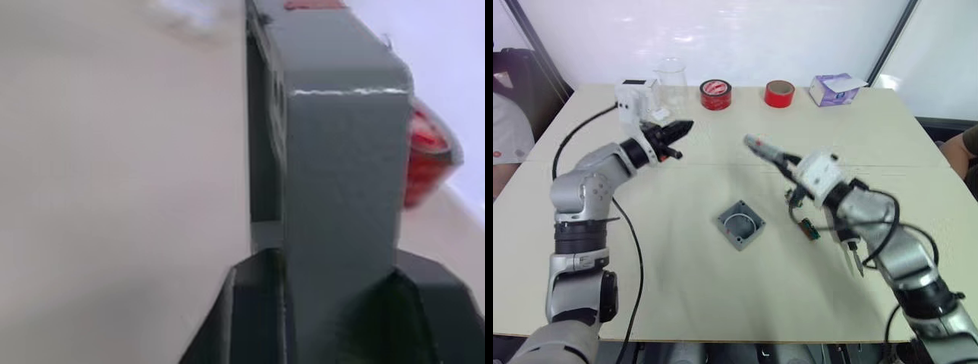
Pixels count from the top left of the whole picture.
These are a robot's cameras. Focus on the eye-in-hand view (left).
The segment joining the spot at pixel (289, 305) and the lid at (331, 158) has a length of 2cm.
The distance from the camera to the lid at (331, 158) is 8cm.
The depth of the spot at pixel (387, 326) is 8cm.
